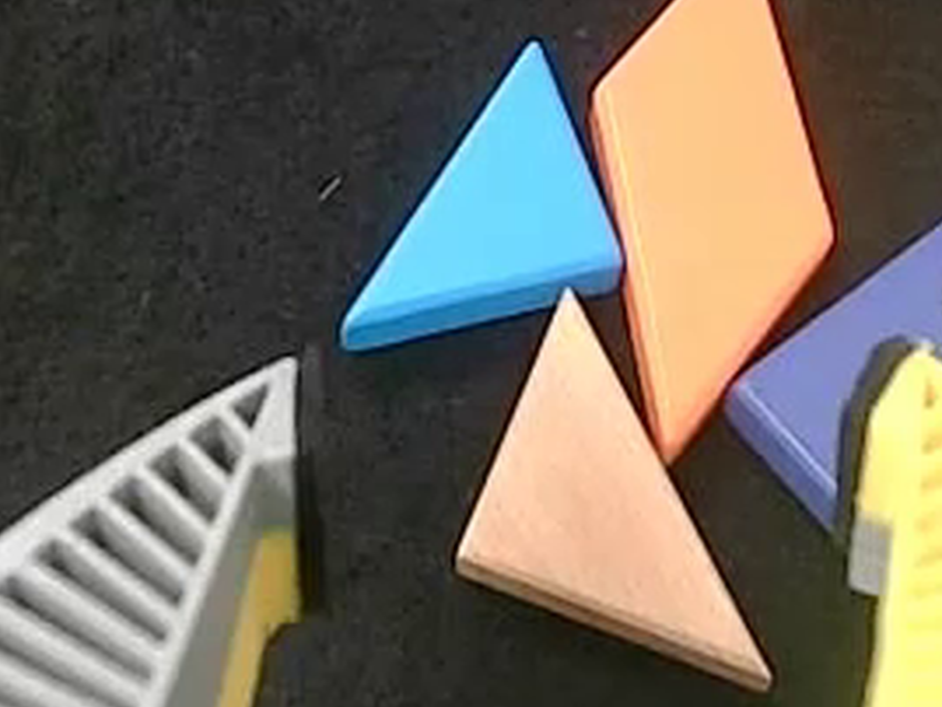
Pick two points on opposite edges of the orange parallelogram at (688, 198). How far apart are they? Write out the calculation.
Physical span ≈ 2.6 cm
Opposite edges: (613, 213), (819, 174)
Span in the image = sqrt((819 - 613)^2 + (213 - 174)^2) = 210 px
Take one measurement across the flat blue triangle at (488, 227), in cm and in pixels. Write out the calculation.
Physical span ≈ 2.3 cm
Opposite edges: (427, 187), (588, 293)
Span in the image = sqrt((588 - 427)^2 + (293 - 187)^2) = 193 px
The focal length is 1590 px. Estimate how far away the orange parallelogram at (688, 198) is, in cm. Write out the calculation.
Depth = focal length * physical span / span in the image = 1590 * 2.6 / 210 = 19.7 cm
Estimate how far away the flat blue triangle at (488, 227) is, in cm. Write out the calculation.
Depth = focal length * physical span / span in the image = 1590 * 2.3 / 193 = 18.9 cm
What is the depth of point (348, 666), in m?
0.171
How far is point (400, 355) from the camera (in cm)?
18.9
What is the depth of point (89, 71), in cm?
20.7
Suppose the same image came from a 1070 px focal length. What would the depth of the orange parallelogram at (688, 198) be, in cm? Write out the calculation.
Depth = focal length * physical span / span in the image = 1070 * 2.6 / 210 = 13.2 cm
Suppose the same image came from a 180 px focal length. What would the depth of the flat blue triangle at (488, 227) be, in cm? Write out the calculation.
Depth = focal length * physical span / span in the image = 180 * 2.3 / 193 = 2.1 cm
